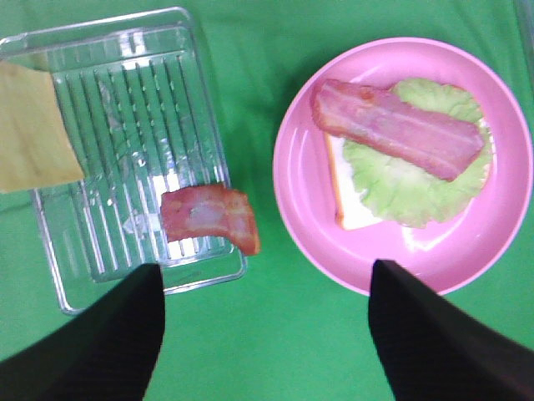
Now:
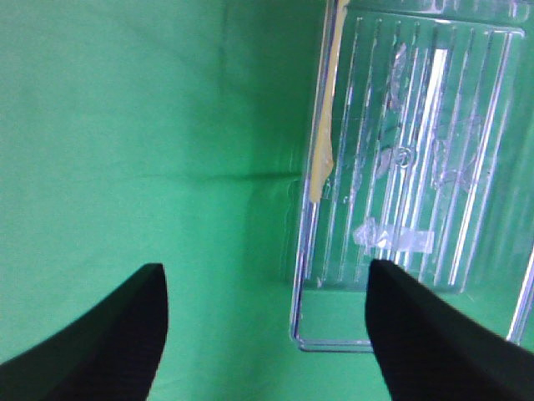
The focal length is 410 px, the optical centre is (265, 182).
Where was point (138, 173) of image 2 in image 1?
out of view
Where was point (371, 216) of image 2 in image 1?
[134, 209]
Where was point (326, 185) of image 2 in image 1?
[89, 195]
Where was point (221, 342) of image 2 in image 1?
hidden
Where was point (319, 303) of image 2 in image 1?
hidden
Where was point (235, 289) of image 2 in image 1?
[48, 297]
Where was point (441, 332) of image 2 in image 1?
on the gripper
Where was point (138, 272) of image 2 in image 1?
on the gripper
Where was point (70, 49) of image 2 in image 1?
out of view
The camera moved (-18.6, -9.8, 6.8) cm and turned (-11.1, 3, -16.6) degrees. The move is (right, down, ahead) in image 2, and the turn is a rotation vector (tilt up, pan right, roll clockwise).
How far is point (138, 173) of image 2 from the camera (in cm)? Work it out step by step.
In image 1: out of view, so can't triangulate
Depth by eye ≈ 24.2 cm
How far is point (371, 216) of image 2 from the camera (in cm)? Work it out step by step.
In image 1: (134, 209)
Lens distortion: small
Corrected for the turn = (134, 209) rotated by (11.1, -3, 16.6) degrees = (117, 87)
Parallax in x = 117 - 371 = -254 px
Pixels from centre = 117 - 265 = -148 px
Depth = (focal length * move right - pixels from centre * move ahead) / parallax = (410 * (-18.6) - (-148) * 6.8) / (-254) = (-7626 - (-1006.4)) / (-254) = -6619.6 / (-254) = 26.1 cm
